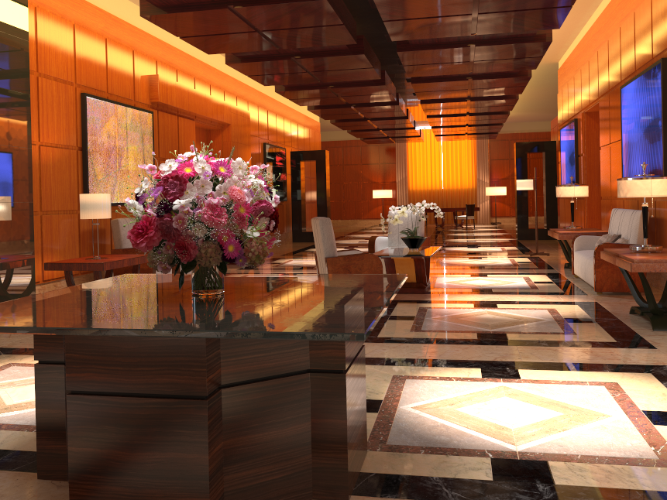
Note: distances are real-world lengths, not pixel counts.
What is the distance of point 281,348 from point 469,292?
5.94 meters

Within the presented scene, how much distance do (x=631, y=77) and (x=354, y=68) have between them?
13.8 feet

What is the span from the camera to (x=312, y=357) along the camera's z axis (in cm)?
263

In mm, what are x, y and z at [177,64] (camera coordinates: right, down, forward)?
(-2690, -3204, 11605)

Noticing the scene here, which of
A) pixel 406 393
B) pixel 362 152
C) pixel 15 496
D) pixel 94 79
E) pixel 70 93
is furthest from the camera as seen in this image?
pixel 362 152

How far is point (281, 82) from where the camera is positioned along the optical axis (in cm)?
1218

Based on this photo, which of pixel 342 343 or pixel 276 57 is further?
pixel 276 57

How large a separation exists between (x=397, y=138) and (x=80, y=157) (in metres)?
17.2

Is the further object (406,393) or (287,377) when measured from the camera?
(406,393)

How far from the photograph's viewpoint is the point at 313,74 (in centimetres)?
1167

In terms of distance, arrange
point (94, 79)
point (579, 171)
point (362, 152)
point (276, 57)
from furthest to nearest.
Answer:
point (362, 152), point (579, 171), point (276, 57), point (94, 79)

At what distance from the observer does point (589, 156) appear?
12650 mm

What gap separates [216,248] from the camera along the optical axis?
277cm

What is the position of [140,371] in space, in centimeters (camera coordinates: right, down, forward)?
(-65, 41, 233)

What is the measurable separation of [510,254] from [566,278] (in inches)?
159

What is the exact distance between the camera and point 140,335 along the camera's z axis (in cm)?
217

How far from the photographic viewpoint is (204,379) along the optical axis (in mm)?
2293

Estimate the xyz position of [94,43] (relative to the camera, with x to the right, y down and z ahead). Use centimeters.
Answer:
(-317, -273, 885)

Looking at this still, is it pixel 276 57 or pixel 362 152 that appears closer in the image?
pixel 276 57

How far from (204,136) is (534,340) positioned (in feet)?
32.0

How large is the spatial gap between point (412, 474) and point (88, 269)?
5225mm

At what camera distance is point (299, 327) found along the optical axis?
2156 millimetres

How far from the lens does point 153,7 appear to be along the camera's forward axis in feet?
24.7
